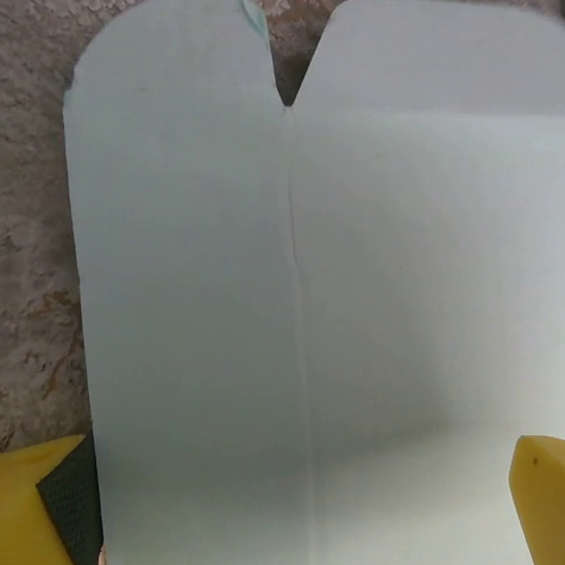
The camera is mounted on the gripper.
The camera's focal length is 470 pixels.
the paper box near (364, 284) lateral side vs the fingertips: right
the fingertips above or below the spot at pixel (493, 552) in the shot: above
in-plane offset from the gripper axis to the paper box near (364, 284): 0.01 m to the right and 0.02 m up
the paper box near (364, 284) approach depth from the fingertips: 0.03 m
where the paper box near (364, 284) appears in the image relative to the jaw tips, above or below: above
